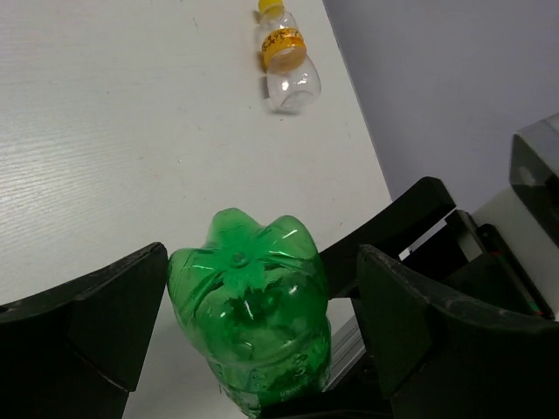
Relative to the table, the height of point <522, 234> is 284mm.
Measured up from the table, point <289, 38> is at 51mm.
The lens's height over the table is 331mm.
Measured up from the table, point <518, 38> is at 221mm.
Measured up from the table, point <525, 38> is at 227mm.
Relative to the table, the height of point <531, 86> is 222mm.
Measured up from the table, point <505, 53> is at 204mm.
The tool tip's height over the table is 211mm.
